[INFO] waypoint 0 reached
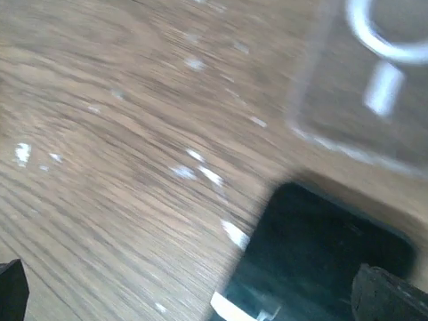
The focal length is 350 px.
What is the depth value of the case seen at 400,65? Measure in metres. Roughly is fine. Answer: 0.16
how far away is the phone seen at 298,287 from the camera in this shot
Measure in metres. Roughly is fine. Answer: 0.17
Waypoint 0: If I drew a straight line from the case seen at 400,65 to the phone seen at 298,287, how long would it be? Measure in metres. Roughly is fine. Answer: 0.11
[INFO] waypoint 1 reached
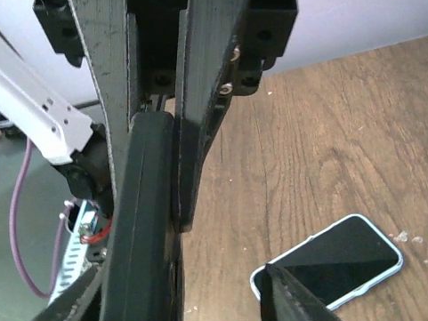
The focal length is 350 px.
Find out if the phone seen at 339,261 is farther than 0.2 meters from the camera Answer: yes
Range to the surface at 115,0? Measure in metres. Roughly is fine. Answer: 0.11
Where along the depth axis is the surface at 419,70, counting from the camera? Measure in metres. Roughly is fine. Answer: 0.55
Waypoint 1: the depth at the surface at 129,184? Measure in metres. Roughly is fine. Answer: 0.08
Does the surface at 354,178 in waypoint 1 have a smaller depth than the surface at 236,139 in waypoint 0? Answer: no
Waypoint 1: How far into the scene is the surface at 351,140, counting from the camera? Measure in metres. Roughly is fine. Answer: 0.50
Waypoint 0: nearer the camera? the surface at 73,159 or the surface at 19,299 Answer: surface at 19,299
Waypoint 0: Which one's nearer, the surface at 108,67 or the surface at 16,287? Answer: surface at 16,287
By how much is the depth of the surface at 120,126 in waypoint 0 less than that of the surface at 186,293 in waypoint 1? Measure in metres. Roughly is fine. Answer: 0.19
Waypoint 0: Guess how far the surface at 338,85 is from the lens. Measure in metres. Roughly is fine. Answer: 0.17
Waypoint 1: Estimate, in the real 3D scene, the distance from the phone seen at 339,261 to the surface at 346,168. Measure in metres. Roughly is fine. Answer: 0.14
